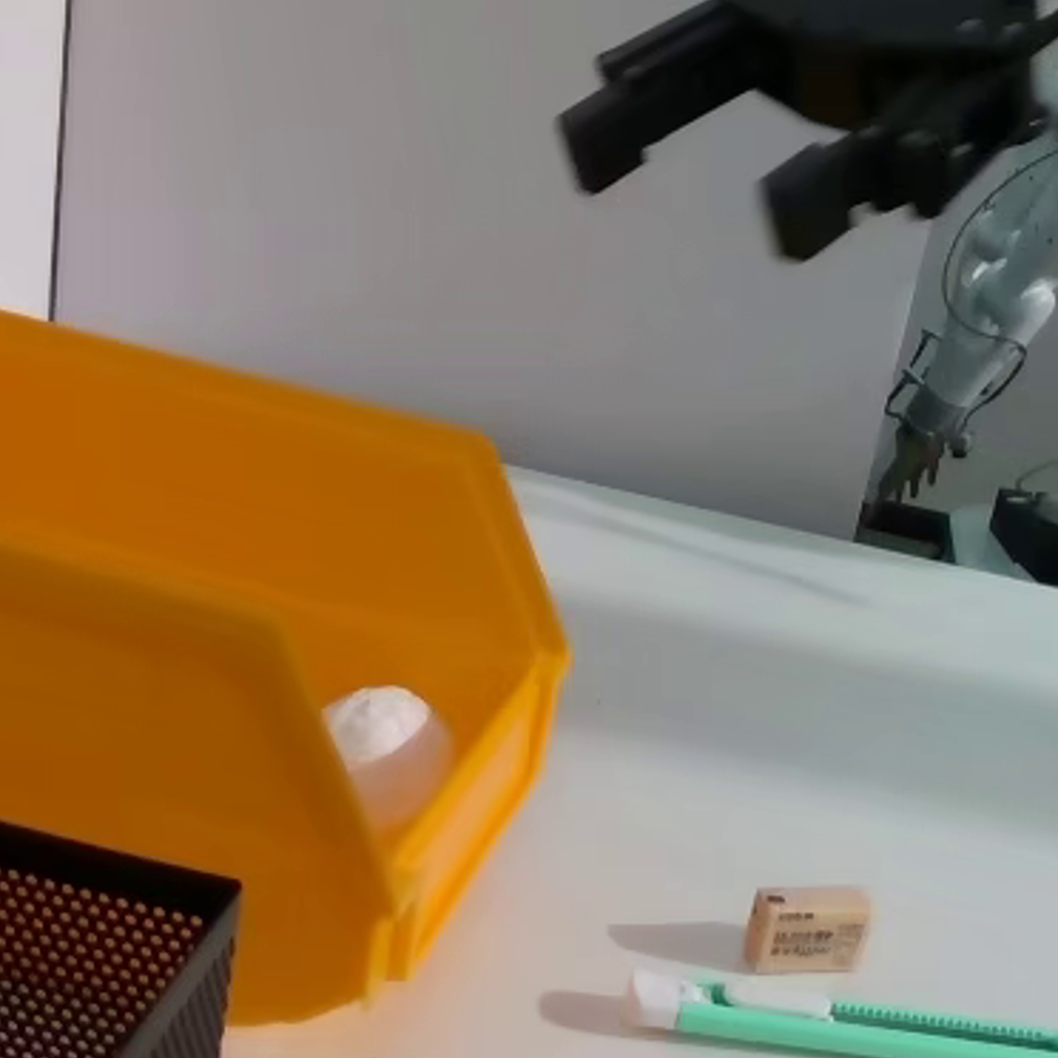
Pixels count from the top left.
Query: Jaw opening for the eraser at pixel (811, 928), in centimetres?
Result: 2.5 centimetres.
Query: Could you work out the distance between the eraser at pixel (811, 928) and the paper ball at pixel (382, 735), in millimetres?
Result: 129 millimetres.
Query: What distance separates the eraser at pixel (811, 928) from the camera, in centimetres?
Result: 47.7 centimetres.
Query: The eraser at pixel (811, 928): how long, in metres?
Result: 0.035 metres.
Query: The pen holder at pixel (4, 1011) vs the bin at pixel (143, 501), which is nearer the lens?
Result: The pen holder.
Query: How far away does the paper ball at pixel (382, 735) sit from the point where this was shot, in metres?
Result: 0.466 metres.
